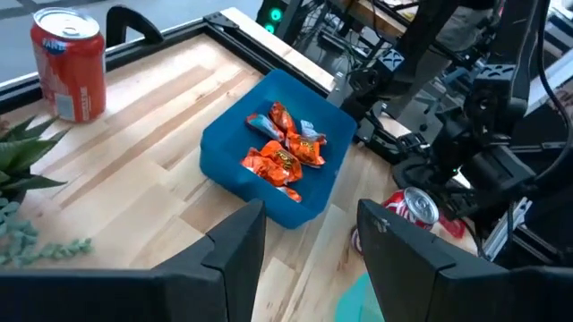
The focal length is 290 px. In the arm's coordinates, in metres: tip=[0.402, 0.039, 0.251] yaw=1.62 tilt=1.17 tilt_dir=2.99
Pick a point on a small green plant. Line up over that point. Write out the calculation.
Small green plant: pixel (19, 233)
Where the gripper would land: below the picture
Gap right in the picture ~ -0.166 m
Gap up in the picture ~ 0.066 m
Picture right, in the arm's axes = (cos(yaw), sin(yaw)) = (cos(1.62), sin(1.62)) = (-0.049, 0.999)
Picture up, in the arm's axes = (-sin(yaw), cos(yaw)) = (-0.999, -0.049)
Move = gap right * picture right + gap up * picture up = -0.166 * (-0.049, 0.999) + 0.066 * (-0.999, -0.049) = (-0.058, -0.169) m
Target = tip + move = (0.402, 0.039) + (-0.058, -0.169) = (0.344, -0.130) m
Length of the move = sqrt((-0.058)**2 + (-0.169)**2) = 0.179 m
Lined up before moving (within 0.02 m)? 0.179 >= 0.02, so no
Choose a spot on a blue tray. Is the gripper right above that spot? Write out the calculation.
Blue tray: pixel (227, 139)
Where the gripper would land: below the picture
Gap right in the picture ~ -0.009 m
Gap up in the picture ~ 0.292 m
Picture right, in the arm's axes = (cos(yaw), sin(yaw)) = (cos(1.62), sin(1.62)) = (-0.049, 0.999)
Picture up, in the arm's axes = (-sin(yaw), cos(yaw)) = (-0.999, -0.049)
Move = gap right * picture right + gap up * picture up = -0.009 * (-0.049, 0.999) + 0.292 * (-0.999, -0.049) = (-0.291, -0.023) m
Target = tip + move = (0.402, 0.039) + (-0.291, -0.023) = (0.111, 0.016) m
Length of the move = sqrt((-0.291)**2 + (-0.023)**2) = 0.292 m
Lined up (within 0.02 m)? 0.292 >= 0.02, so no
